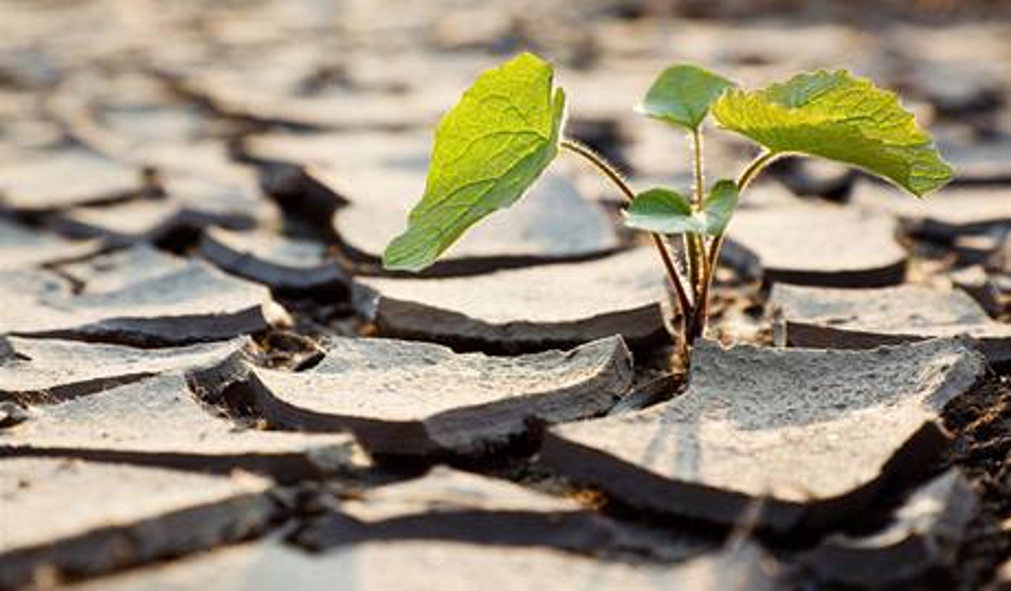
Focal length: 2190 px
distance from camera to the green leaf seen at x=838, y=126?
Around 0.374m.
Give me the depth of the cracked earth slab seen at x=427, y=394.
Around 0.373m.
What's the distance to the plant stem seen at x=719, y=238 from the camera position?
Around 0.389m.
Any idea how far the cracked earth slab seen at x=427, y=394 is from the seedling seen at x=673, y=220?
Around 0.052m.
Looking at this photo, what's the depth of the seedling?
Around 0.376m.
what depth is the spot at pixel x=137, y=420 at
Around 0.367m.
